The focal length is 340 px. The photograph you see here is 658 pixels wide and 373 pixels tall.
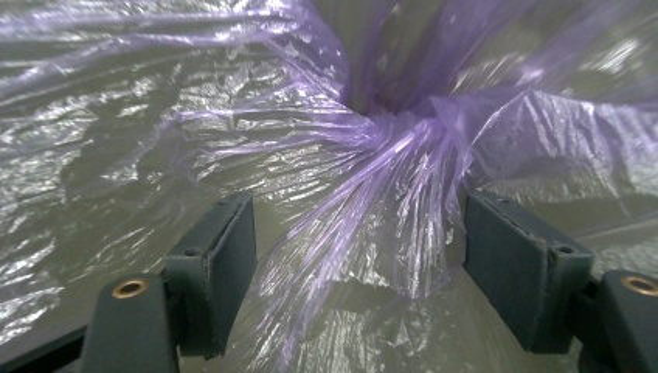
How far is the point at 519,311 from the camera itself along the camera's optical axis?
0.252ft

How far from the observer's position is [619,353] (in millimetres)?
52

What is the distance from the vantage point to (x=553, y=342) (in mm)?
71

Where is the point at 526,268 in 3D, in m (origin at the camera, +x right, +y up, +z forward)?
(0.044, -0.018, 0.074)

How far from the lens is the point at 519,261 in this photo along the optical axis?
0.077 m

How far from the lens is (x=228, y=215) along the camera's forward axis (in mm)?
87

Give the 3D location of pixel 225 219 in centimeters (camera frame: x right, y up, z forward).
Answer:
(-2.5, -0.8, 8.4)

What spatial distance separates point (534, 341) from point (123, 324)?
0.080 metres

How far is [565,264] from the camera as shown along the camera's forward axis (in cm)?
6.5

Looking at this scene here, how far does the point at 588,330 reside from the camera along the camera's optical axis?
63mm

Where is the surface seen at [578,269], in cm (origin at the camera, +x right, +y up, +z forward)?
(4.9, -1.6, 6.6)

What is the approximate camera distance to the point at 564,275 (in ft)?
0.217

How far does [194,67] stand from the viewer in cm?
19.0

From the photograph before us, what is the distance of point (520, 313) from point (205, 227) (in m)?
0.075
